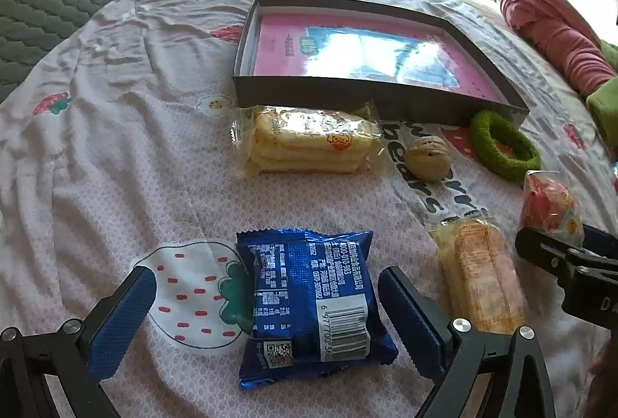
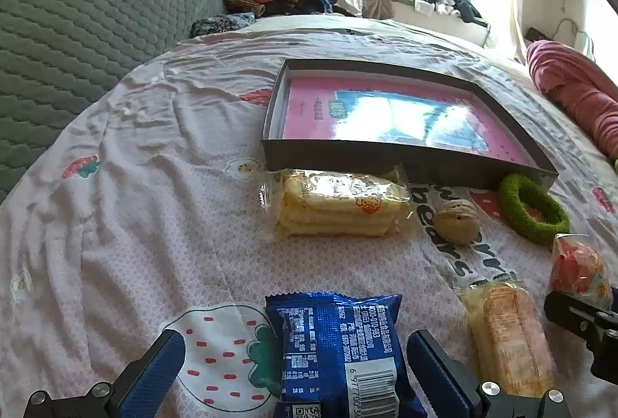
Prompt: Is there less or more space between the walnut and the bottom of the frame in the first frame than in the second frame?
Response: more

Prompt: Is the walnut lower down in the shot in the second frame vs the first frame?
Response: yes

